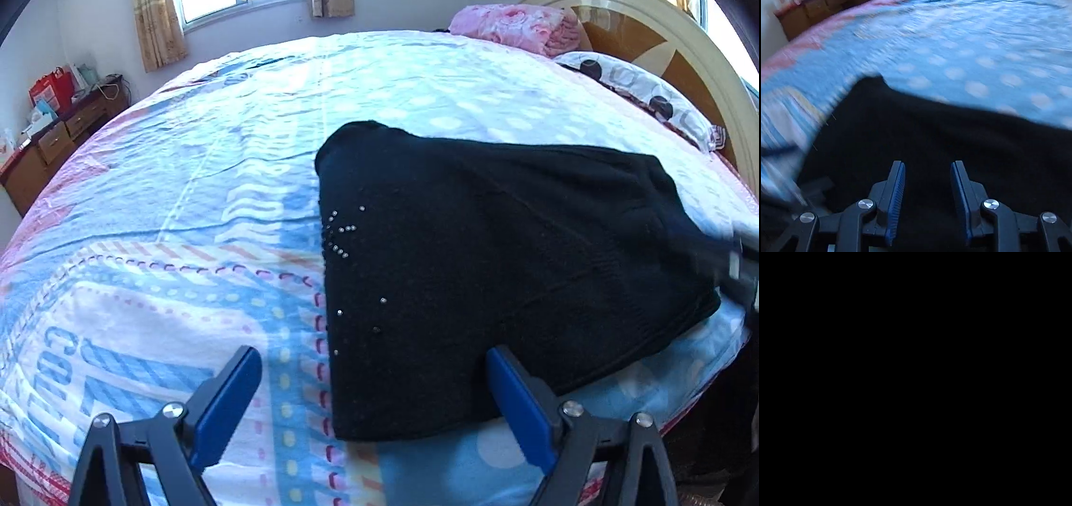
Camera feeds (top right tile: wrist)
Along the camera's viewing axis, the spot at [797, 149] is 23 cm out.
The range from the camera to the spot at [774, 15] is 155 cm.
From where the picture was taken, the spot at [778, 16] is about 158 cm away.
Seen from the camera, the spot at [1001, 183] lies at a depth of 14 cm.
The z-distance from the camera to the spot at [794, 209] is 13 cm.
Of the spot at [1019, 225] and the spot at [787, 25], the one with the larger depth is the spot at [787, 25].
